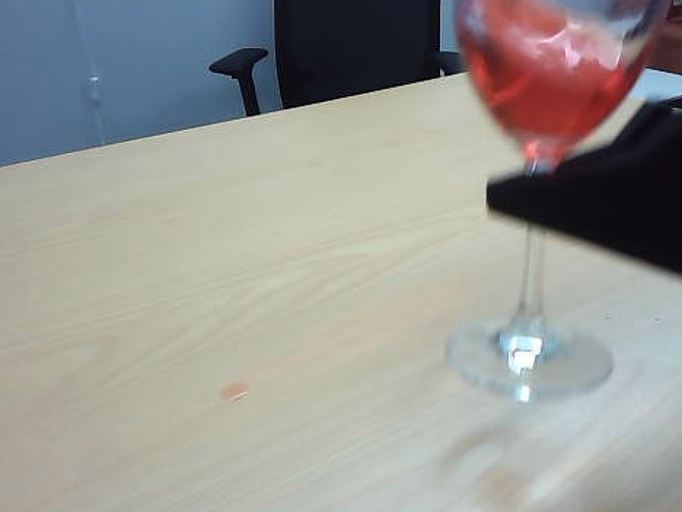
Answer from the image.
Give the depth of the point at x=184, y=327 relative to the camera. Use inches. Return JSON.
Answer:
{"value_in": 16}
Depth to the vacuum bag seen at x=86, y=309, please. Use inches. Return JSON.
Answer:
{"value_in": null}
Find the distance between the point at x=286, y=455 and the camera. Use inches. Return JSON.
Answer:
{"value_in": 12}
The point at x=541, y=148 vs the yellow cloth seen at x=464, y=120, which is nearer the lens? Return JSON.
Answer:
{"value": null}
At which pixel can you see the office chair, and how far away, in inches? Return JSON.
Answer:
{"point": [350, 16], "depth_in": 71}
